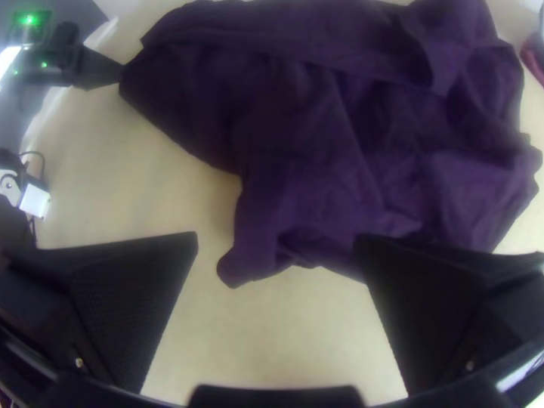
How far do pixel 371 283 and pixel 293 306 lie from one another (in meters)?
0.113

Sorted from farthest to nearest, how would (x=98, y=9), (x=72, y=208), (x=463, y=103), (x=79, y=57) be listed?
(x=98, y=9)
(x=72, y=208)
(x=79, y=57)
(x=463, y=103)

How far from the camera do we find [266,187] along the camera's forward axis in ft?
0.535

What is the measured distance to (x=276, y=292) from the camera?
0.655 ft

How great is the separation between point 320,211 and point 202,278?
12.7 centimetres

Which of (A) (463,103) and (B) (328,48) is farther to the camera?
(B) (328,48)

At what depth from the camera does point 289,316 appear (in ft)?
0.623

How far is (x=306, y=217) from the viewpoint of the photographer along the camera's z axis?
0.559 ft

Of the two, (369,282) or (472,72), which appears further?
(472,72)

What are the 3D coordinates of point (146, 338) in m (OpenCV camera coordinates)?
(-0.041, 0.045, 0.070)

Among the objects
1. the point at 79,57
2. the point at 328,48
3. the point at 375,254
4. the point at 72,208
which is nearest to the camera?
the point at 375,254

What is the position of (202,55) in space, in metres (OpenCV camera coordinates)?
(-0.088, -0.181, 0.274)

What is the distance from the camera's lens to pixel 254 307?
7.90 inches

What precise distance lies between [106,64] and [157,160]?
0.180 meters

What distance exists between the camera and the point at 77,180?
346mm

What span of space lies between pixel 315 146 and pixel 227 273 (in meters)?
0.101

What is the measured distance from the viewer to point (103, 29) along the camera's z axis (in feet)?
2.118

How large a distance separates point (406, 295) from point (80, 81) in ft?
1.458

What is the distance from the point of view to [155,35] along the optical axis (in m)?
0.332

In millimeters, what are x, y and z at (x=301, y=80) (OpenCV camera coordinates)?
(25, -107, 208)

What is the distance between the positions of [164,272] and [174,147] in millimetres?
234

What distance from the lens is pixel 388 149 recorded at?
0.542 ft

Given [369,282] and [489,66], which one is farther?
[489,66]
